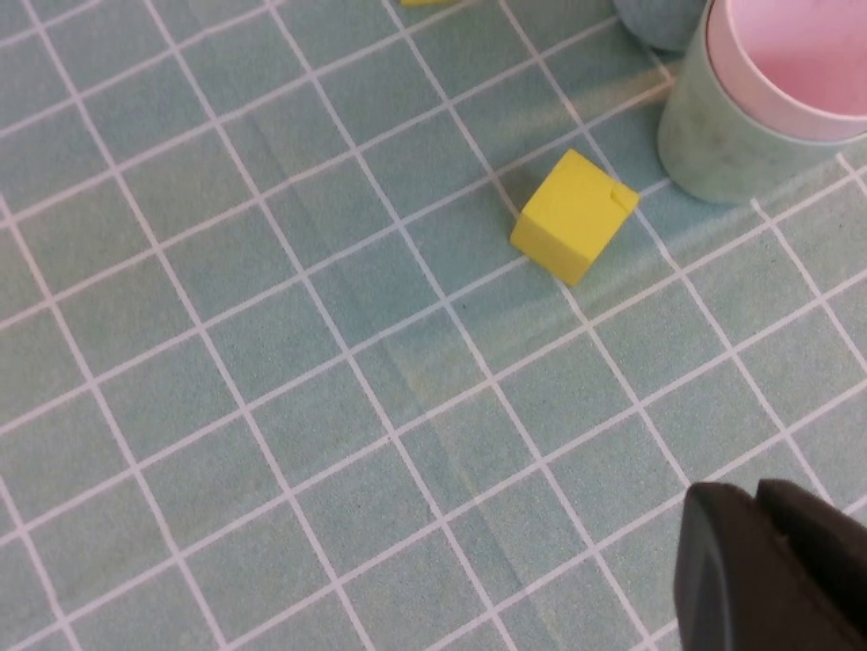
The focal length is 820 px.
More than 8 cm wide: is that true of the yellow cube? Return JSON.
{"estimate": false}
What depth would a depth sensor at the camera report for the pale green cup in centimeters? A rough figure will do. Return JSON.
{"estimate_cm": 30}
